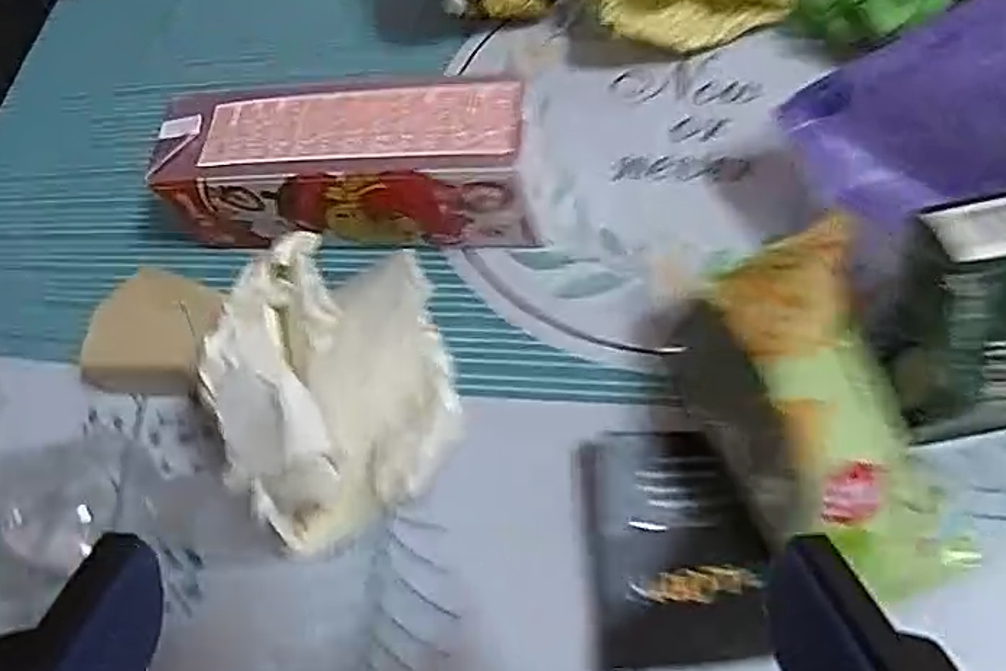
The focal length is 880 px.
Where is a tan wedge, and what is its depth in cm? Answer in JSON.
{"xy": [143, 333], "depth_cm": 29.8}
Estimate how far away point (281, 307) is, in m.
0.238
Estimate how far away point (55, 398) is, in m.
0.323
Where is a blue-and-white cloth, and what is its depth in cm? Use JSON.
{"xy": [116, 60], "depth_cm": 41.9}
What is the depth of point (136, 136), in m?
0.386
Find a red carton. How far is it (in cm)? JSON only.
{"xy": [351, 161], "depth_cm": 27.9}
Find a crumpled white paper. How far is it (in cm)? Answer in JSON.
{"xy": [324, 404], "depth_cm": 23.7}
